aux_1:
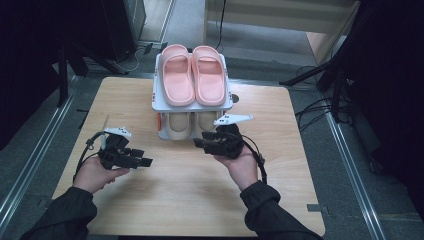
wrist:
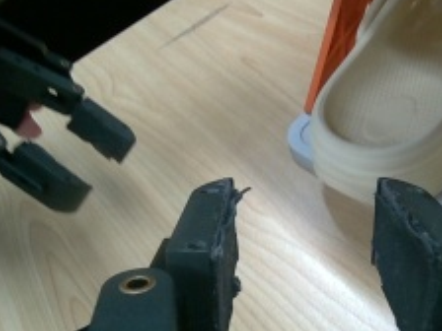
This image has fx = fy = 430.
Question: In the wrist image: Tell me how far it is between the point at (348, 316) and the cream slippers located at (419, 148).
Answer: 9.6 centimeters.

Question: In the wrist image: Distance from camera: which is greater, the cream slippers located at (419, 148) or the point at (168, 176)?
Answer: The point at (168, 176).

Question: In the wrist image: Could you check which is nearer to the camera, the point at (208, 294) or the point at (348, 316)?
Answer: The point at (208, 294).

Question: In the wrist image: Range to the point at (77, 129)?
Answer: 27.6 centimeters.

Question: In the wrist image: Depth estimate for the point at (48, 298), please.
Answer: 29.6 centimeters.

